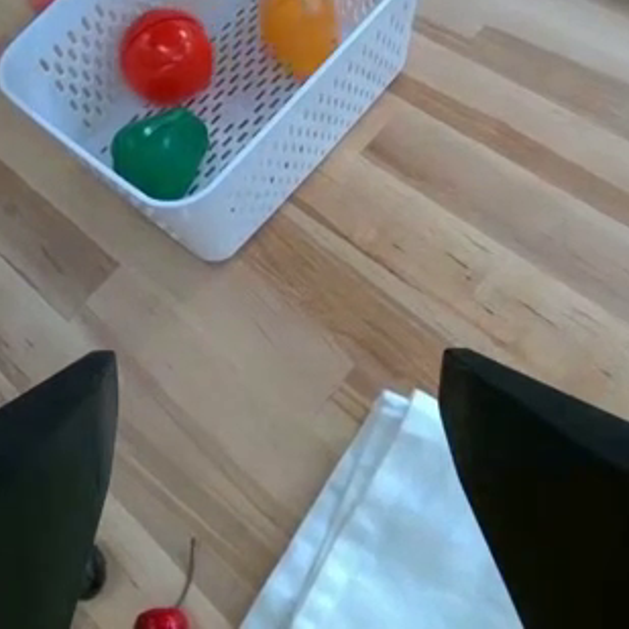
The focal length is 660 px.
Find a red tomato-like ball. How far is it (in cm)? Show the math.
Position in the image: (167, 58)
Edges: (166, 9), (166, 104)
Size in pixels = 104 - 9 = 95 px
Physical size ≈ 5.3 cm
Depth = focal length · physical size / size in pixels = 660 · 5.3 / 95 = 36.8 cm
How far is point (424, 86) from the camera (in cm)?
38.2
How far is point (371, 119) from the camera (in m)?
0.380
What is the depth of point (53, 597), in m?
0.078
